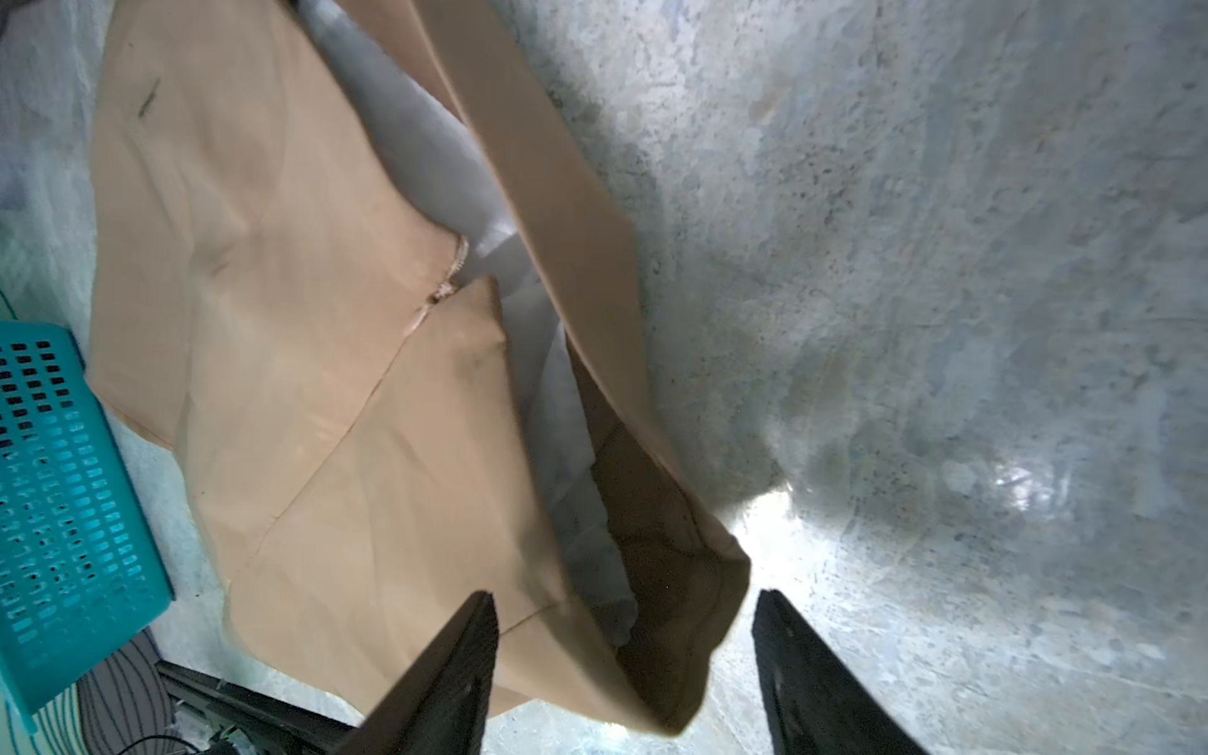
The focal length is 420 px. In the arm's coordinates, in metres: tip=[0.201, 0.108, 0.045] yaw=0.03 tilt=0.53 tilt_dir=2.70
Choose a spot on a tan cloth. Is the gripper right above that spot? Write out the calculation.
Tan cloth: pixel (341, 433)
Going straight down, the gripper lands at: (676, 521)
Offset right in the image: about -0.130 m
Offset up in the image: about 0.012 m
Image right, in the arm's axes = (cos(yaw), sin(yaw)) = (cos(0.03), sin(0.03)) = (1.000, 0.030)
Image up, in the arm's axes = (-sin(yaw), cos(yaw)) = (-0.030, 1.000)
Move = offset right * image right + offset up * image up = -0.130 * (1.000, 0.030) + 0.012 * (-0.030, 1.000) = (-0.130, 0.008) m
New position = tip + move = (0.201, 0.108) + (-0.130, 0.008) = (0.071, 0.116) m
Distance to move = sqrt((-0.130)^2 + 0.008^2) = 0.130 m
Lined up (within 0.02 m)? 0.130 >= 0.02, so no
